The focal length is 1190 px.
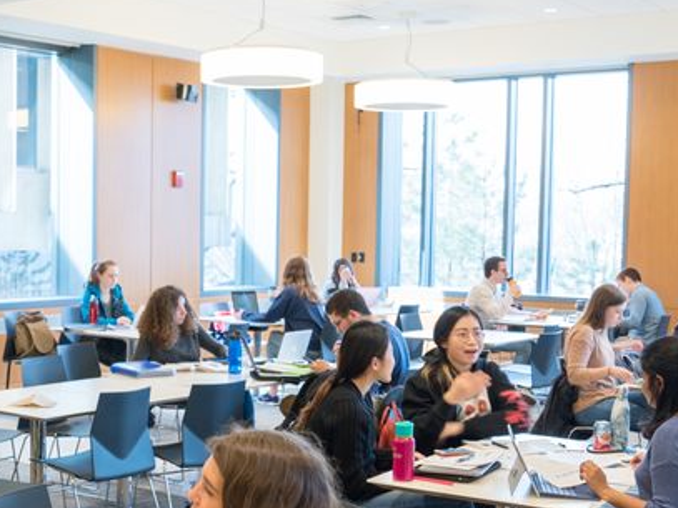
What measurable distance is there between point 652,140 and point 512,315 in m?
2.91

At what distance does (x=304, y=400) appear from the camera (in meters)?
5.35

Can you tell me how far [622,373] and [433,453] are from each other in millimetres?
2571

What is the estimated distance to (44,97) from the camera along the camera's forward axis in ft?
37.5

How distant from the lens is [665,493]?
3.97 metres

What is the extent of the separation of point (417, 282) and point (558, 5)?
3.93m

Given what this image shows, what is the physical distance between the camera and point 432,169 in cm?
1467

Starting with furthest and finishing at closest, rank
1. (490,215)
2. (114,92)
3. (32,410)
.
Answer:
(490,215) > (114,92) > (32,410)

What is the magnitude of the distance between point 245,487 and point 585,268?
11945 millimetres

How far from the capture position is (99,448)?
17.8 ft

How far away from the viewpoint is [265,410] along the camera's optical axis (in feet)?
35.9

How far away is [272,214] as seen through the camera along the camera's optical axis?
567 inches

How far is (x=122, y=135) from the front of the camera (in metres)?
12.1

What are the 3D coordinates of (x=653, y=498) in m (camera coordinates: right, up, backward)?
(1.00, -0.79, -4.00)

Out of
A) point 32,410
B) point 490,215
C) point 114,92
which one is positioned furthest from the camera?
point 490,215

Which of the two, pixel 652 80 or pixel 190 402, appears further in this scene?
pixel 652 80

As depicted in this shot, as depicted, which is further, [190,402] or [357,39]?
[357,39]

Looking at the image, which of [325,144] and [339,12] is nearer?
[339,12]

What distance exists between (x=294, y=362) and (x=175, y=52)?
17.7 feet

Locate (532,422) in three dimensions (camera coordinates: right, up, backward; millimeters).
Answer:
(1251, -1115, -8094)

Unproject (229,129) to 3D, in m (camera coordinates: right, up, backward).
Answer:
(-1.27, 1.43, -13.74)

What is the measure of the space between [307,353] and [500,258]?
329cm

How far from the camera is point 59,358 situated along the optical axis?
6.80m
